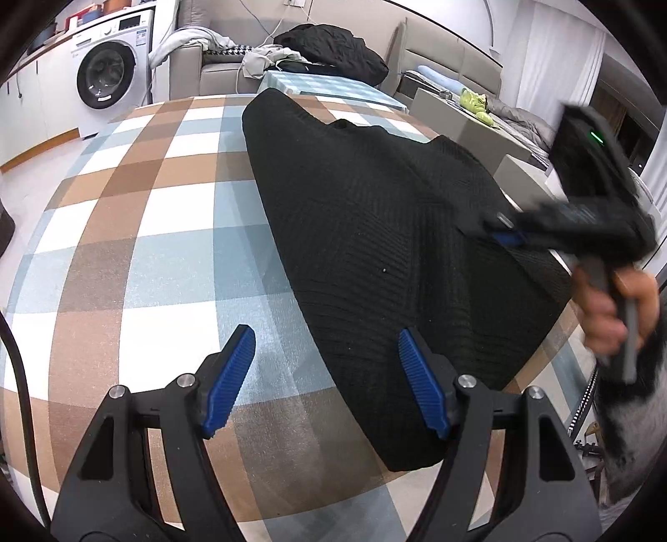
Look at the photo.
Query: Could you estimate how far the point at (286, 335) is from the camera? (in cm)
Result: about 15.1 cm
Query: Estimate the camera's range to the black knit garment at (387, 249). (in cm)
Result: about 17.7 cm
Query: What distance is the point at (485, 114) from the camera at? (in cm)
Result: about 75.4 cm
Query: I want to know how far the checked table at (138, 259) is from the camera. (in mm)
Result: about 157 mm
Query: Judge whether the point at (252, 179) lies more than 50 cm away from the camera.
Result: nope
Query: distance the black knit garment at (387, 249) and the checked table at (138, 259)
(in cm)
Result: about 18.7 cm
